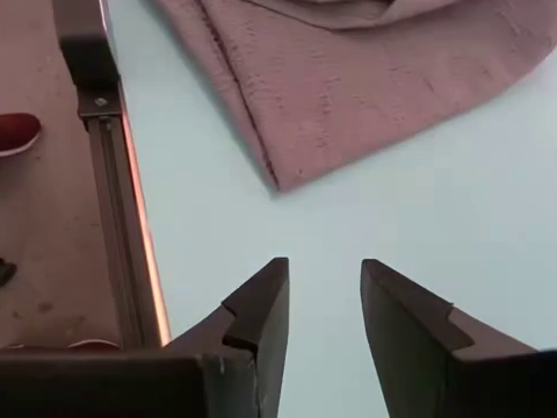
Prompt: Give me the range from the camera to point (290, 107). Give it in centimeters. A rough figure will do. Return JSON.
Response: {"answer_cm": 29}

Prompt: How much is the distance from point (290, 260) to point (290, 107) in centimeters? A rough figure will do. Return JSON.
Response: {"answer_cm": 12}

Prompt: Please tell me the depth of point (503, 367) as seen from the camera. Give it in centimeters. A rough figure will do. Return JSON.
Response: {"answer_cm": 5}

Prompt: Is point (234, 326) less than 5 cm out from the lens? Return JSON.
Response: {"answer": false}

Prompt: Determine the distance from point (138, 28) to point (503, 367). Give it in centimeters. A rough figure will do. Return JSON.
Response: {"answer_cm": 32}

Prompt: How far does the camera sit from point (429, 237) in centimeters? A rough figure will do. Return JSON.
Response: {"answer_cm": 30}

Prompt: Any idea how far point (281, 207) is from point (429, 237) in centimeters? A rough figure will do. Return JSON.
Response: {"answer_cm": 12}

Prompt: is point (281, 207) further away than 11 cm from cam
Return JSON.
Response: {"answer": true}

